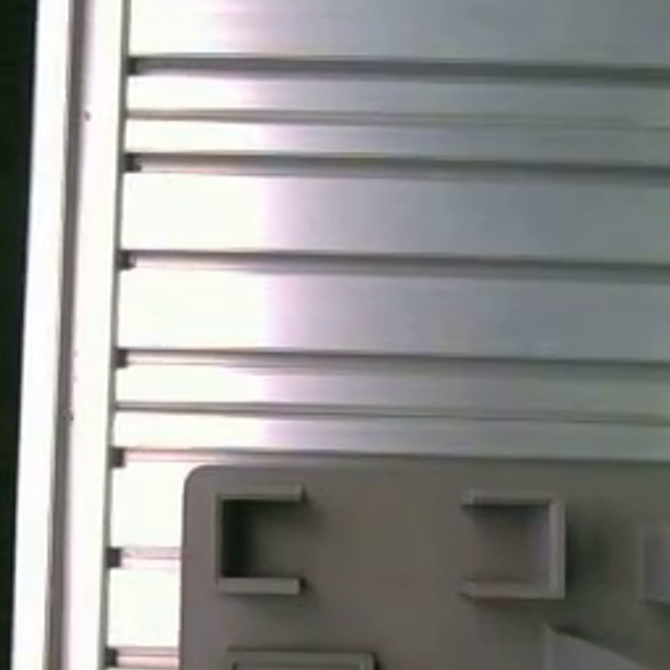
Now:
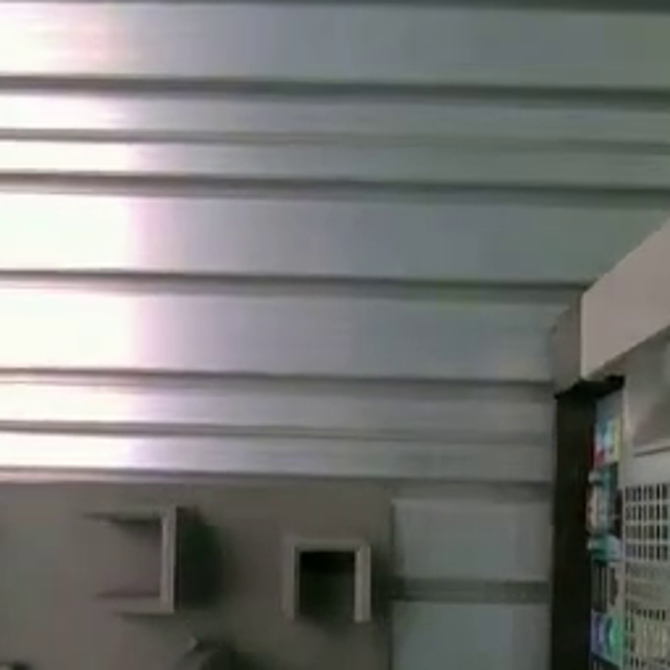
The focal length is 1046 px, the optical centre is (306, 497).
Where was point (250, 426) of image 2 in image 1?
[595, 413]
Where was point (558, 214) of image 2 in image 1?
out of view
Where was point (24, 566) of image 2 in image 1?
[375, 553]
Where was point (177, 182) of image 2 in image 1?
[519, 169]
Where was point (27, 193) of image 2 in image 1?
[367, 178]
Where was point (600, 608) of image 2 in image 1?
out of view
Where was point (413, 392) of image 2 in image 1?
out of view
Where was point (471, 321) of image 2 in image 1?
out of view
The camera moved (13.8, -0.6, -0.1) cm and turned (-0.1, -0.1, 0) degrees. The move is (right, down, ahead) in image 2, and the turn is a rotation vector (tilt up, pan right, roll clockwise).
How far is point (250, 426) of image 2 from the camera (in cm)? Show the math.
Match in image 1: (595, 413)
Lens distortion: small
With the camera's turn undone = (595, 413) rotated by (0.1, 0.1, 0) degrees = (597, 411)
Shift in x = 597 - 250 = 347 px
Pixels from centre = 597 - 306 = 291 px
Depth = (focal length · move right - pixels from centre · move ahead) / shift = (1046 · 13.8 - 291 · (-0.1)) / 347 = (14434.8 - (-29.1)) / 347 = 14463.9 / 347 = 41.7 cm
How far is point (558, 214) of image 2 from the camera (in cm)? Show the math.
Match in image 1: out of view, so can't triangulate
Depth by eye ≈ 41.4 cm
